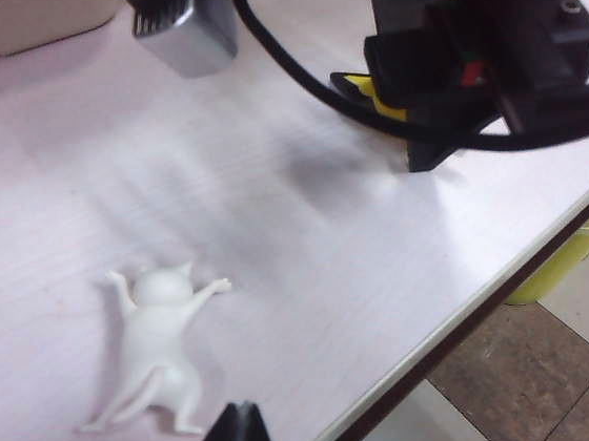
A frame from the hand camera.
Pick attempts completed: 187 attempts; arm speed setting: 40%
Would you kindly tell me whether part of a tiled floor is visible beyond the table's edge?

Yes, part of a tiled floor is visible beyond the table's edge.

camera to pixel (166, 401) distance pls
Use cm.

14 centimetres.

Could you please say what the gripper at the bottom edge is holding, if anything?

Nothing, as far as can be seen

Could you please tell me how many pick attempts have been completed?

187 attempts have been completed.

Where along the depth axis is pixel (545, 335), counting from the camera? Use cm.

91 centimetres.

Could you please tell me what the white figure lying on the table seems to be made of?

Plastic or rubber

